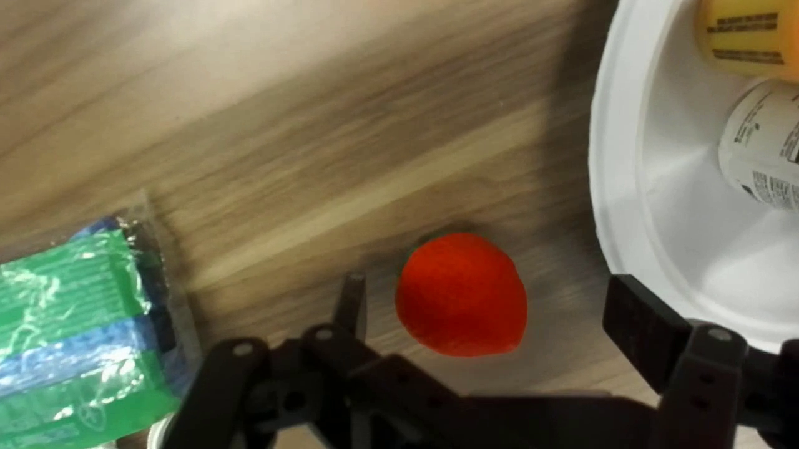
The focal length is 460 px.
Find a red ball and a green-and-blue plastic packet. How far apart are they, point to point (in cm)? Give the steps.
Red ball: pixel (461, 295), depth ~ 14.4 cm
Green-and-blue plastic packet: pixel (81, 342), depth ~ 15.0 cm
Gap across the image ~ 12.5 cm
Depth gap = 15.0 - 14.4 = 0.6 cm
Total distance = sqrt(gap across the image**2 + depth gap**2) = sqrt(12.5**2 + 0.6**2) = 12.5 cm
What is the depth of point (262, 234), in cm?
17.4
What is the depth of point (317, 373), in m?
0.108
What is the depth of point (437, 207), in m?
0.174
